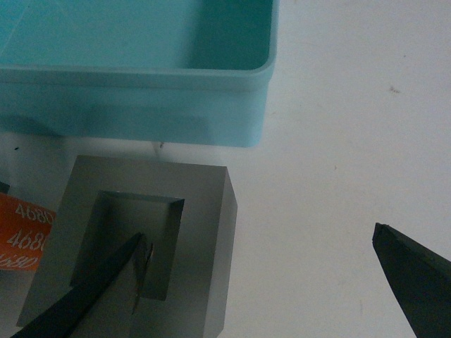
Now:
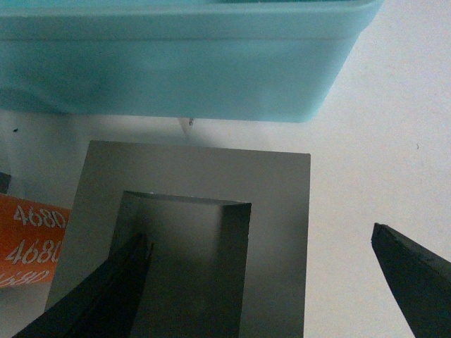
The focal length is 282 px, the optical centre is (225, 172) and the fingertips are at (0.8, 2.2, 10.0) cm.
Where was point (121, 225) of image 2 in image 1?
[95, 215]
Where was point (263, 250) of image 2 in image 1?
[189, 231]
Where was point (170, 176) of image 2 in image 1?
[131, 180]
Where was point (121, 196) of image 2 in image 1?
[96, 194]
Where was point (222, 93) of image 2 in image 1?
[179, 124]
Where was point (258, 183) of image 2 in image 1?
[190, 185]
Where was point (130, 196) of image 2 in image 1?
[103, 194]
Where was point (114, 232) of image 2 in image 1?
[89, 220]
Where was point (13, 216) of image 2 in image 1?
[15, 210]
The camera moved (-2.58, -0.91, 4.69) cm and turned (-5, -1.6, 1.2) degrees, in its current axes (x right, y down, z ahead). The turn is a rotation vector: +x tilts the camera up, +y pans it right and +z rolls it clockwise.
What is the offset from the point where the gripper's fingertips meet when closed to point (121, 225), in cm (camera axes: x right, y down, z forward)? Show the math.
Match in image 1: (95, 215)
Lens distortion: small
Corrected for the turn = (95, 215) rotated by (5, 1.6, -1.2) degrees = (106, 192)
Disparity in y = 192 − 225 = -33 px
Pixels from centre = 192 − 172 = 20 px
Depth = (focal length × move down − pixels from centre × move ahead) ÷ disparity = (282 × (-0.91) − 20 × 4.69) ÷ (-33) = (-256.62 − 93.8) ÷ (-33) = -350.42 ÷ (-33) = 10.6 cm
Right of the camera = (x − centre x) × depth ÷ focal length = (121 − 225) × 10.6 ÷ 282 = -3.9 cm
Down from the camera = (y − centre y) × depth ÷ focal length = (225 − 172) × 10.6 ÷ 282 = 2.0 cm
Offset = (right, down, depth) − fingertips = (-3.9, 2.0, 10.6) − (0.8, 2.2, 10.0) = (-4.7, -0.2, 0.6) cm
If I closed now, would that point be between the fingertips? maybe
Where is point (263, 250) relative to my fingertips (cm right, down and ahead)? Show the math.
Match in image 1: (189, 231)
Lens distortion: small
Corrected for the turn = (189, 231) rotated by (5, 1.6, -1.2) degrees = (198, 206)
Disparity in x = 198 − 263 = -65 px
Pixels from centre = 198 − 225 = -27 px
Depth = (focal length × move right − pixels from centre × move ahead) ÷ disparity = (282 × (-2.58) − (-27) × 4.69) ÷ (-65) = (-727.56 − (-126.63)) ÷ (-65) = -600.93 ÷ (-65) = 9.2 cm
Right of the camera = (x − centre x) × depth ÷ focal length = (263 − 225) × 9.2 ÷ 282 = 1.2 cm
Down from the camera = (y − centre y) × depth ÷ focal length = (250 − 172) × 9.2 ÷ 282 = 2.5 cm
Offset = (right, down, depth) − fingertips = (1.2, 2.5, 9.2) − (0.8, 2.2, 10.0) = (0.4, 0.3, -0.8) cm
If I closed now, would that point be between the fingertips? yes
